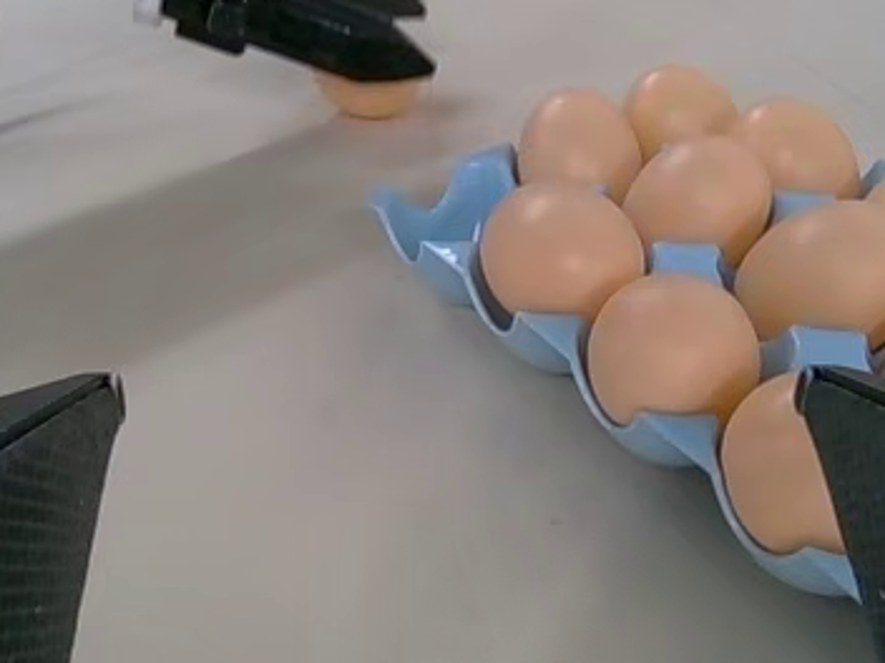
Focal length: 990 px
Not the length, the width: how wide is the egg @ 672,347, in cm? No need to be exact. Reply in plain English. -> My estimate is 4 cm.
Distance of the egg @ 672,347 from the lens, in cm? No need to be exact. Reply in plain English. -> Roughly 24 cm.
